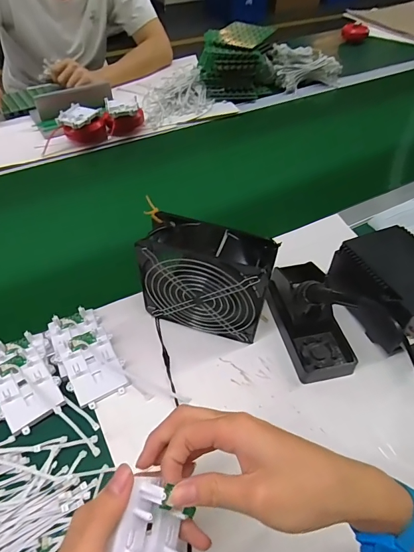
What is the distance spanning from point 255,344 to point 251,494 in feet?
0.870

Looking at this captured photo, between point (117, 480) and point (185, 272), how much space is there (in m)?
0.226

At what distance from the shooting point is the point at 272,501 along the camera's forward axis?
0.762 ft

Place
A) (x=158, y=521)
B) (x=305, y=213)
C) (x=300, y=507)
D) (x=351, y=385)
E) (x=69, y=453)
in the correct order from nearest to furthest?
(x=300, y=507)
(x=158, y=521)
(x=69, y=453)
(x=351, y=385)
(x=305, y=213)

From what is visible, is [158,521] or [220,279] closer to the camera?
[158,521]

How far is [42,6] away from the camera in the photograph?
0.954 metres

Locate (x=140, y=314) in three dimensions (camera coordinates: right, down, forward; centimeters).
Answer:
(-9.2, 5.3, 51.7)

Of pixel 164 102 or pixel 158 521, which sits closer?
pixel 158 521

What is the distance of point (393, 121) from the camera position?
131.5cm

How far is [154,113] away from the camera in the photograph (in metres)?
0.875

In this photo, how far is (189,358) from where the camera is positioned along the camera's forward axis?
1.569 feet

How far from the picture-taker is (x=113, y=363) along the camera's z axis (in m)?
0.451

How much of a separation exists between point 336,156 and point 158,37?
0.937m

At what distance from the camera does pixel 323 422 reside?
0.427 meters

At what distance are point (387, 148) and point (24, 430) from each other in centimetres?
147.0

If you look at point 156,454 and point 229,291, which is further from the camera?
point 229,291

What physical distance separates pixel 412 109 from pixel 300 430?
1203mm

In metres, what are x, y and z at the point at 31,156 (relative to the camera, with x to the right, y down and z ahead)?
(-0.351, -0.238, 0.750)

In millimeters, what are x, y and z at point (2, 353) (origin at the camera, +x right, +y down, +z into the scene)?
(-249, 94, 456)

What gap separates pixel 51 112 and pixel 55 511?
77.2 cm

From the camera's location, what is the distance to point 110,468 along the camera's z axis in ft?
1.278

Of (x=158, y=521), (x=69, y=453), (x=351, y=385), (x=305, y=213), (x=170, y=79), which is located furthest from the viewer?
(x=305, y=213)

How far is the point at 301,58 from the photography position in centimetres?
98.1
